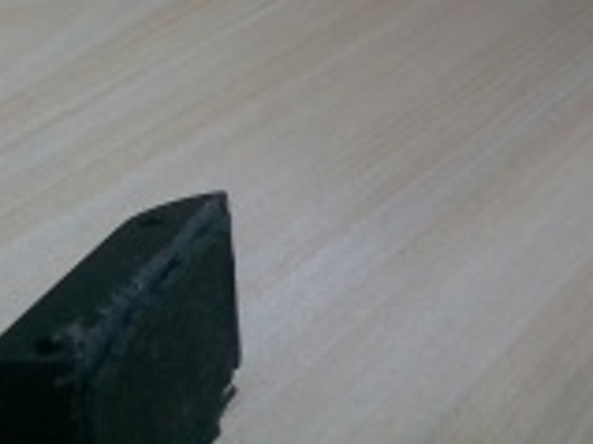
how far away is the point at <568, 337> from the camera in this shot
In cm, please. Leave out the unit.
16.0

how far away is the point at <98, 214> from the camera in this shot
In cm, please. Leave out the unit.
17.2

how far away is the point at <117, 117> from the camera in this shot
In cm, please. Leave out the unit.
18.6

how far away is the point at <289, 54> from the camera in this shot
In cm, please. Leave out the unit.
20.2

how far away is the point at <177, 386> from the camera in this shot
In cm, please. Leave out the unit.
8.3

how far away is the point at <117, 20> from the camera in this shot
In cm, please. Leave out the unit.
20.4

